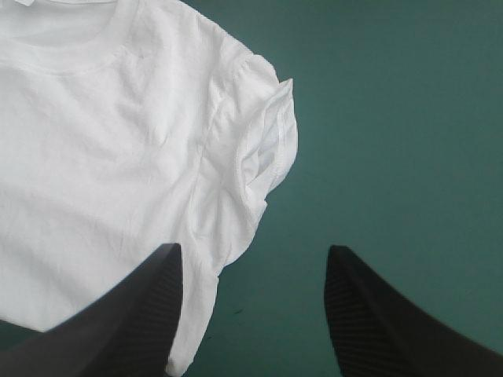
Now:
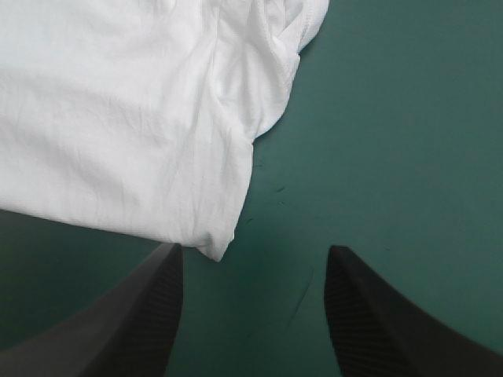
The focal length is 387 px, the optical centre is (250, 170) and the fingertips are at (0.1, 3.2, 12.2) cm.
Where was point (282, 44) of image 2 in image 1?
[253, 193]
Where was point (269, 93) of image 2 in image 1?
[238, 231]
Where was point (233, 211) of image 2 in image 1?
[194, 340]
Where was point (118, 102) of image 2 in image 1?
[103, 225]
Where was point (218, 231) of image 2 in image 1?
[179, 357]
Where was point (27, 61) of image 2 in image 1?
[22, 178]
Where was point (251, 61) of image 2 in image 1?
[225, 203]
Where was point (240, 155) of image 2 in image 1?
[207, 288]
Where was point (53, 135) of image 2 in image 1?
[38, 249]
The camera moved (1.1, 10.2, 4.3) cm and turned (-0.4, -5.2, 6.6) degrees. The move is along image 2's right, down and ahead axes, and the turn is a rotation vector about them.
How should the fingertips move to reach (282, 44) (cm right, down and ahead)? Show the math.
In image 1: (253, 193)
Lens distortion: small
Corrected for the turn = (253, 193) rotated by (0.4, 5.2, -6.6) degrees = (291, 188)
Disparity in y = 188 − 44 = 144 px
Pixels from centre = 188 − 170 = 18 px
Depth = (focal length × move down − pixels from centre × move ahead) ÷ disparity = (387 × 10.2 − 18 × 4.3) ÷ 144 = (3947.4 − 77.4) ÷ 144 = 3870 ÷ 144 = 26.9 cm
Right of the camera = (x − centre x) × depth ÷ focal length = (282 − 250) × 26.9 ÷ 387 = 2.2 cm
Down from the camera = (y − centre y) × depth ÷ focal length = (44 − 170) × 26.9 ÷ 387 = -8.8 cm
Offset = (right, down, depth) − fingertips = (2.2, -8.8, 26.9) − (0.1, 3.2, 12.2) = (2.1, -12.0, 14.7) cm
Is that point where the fingertips would close? no
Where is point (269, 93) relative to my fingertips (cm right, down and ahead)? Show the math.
In image 1: (238, 231)
Lens distortion: small
Corrected for the turn = (238, 231) rotated by (0.4, 5.2, -6.6) degrees = (280, 227)
Disparity in y = 227 − 93 = 134 px
Pixels from centre = 227 − 170 = 57 px
Depth = (focal length × move down − pixels from centre × move ahead) ÷ disparity = (387 × 10.2 − 57 × 4.3) ÷ 134 = (3947.4 − 245.1) ÷ 134 = 3702.3 ÷ 134 = 27.6 cm
Right of the camera = (x − centre x) × depth ÷ focal length = (269 − 250) × 27.6 ÷ 387 = 1.4 cm
Down from the camera = (y − centre y) × depth ÷ focal length = (93 − 170) × 27.6 ÷ 387 = -5.5 cm
Offset = (right, down, depth) − fingertips = (1.4, -5.5, 27.6) − (0.1, 3.2, 12.2) = (1.3, -8.7, 15.4) cm
Is that point where the fingertips would close? no
